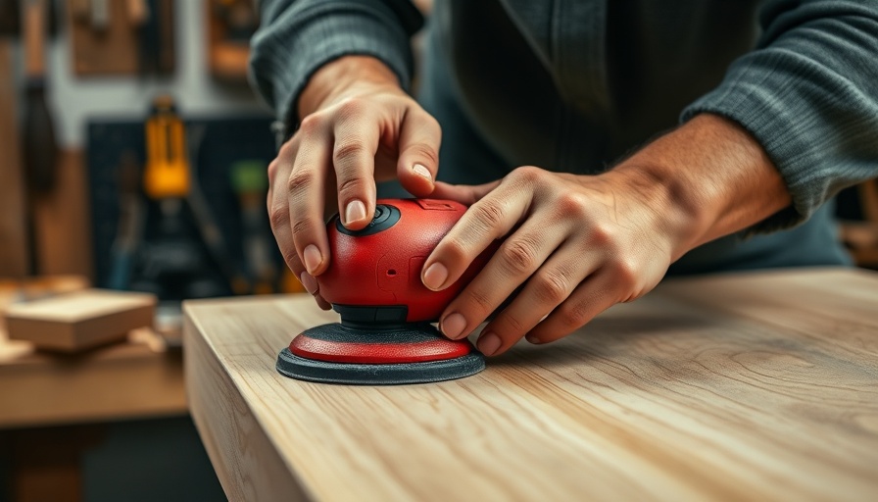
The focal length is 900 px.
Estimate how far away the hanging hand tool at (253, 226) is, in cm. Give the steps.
Opposite edges: (246, 159), (262, 293)
True size across the line of sight ≈ 35.7 cm
Apparent size = √((262 - 246)² + (293 - 159)²) = 135 px
Distance = focal length · true size / apparent size = 900 · 35.7 / 135 = 238.0 cm
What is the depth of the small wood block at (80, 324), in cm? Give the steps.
Opposite edges: (7, 333), (155, 307)
True size across the line of sight ≈ 21.8 cm
Apparent size = √((155 - 7)² + (333 - 307)²) = 150 px
Distance = focal length · true size / apparent size = 900 · 21.8 / 150 = 130.8 cm
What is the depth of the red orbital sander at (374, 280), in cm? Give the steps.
Opposite edges: (276, 361), (485, 361)
True size across the line of sight ≈ 16.3 cm
Apparent size = 485 - 276 = 209 px
Distance = focal length · true size / apparent size = 900 · 16.3 / 209 = 70.2 cm
